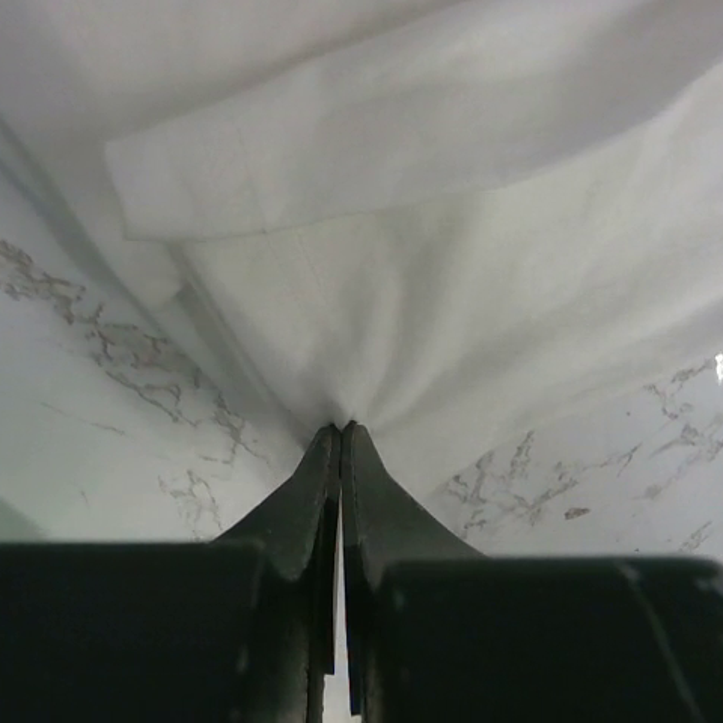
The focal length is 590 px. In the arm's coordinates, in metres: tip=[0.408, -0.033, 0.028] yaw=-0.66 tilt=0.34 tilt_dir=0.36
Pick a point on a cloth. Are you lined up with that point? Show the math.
Cloth: pixel (345, 339)
Spot straight below the gripper: (331, 402)
Offset right in the picture: about 0.004 m
Offset up in the picture: about 0.018 m
Picture right, in the arm's axes = (cos(yaw), sin(yaw)) = (cos(-0.66), sin(-0.66)) = (0.790, -0.613)
Picture up, in the arm's axes = (-sin(yaw), cos(yaw)) = (0.613, 0.790)
Move = offset right * picture right + offset up * picture up = 0.004 * (0.790, -0.613) + 0.018 * (0.613, 0.790) = (0.014, 0.012) m
New position = tip + move = (0.408, -0.033) + (0.014, 0.012) = (0.422, -0.021) m
Length of the move = sqrt(0.014^2 + 0.012^2) = 0.018 m
Lined up (within 0.02 m)? 0.018 < 0.02, so yes
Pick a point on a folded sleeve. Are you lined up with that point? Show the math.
Folded sleeve: pixel (354, 149)
Spot straight below the gripper: (331, 402)
Offset right in the picture: about 0.006 m
Offset up in the picture: about 0.066 m
Picture right, in the arm's axes = (cos(yaw), sin(yaw)) = (cos(-0.66), sin(-0.66)) = (0.790, -0.613)
Picture up, in the arm's axes = (-sin(yaw), cos(yaw)) = (0.613, 0.790)
Move = offset right * picture right + offset up * picture up = 0.006 * (0.790, -0.613) + 0.066 * (0.613, 0.790) = (0.045, 0.048) m
New position = tip + move = (0.408, -0.033) + (0.045, 0.048) = (0.453, 0.015) m
Length of the move = sqrt(0.045^2 + 0.048^2) = 0.066 m
Lined up (within 0.02 m)? 0.066 >= 0.02, so no
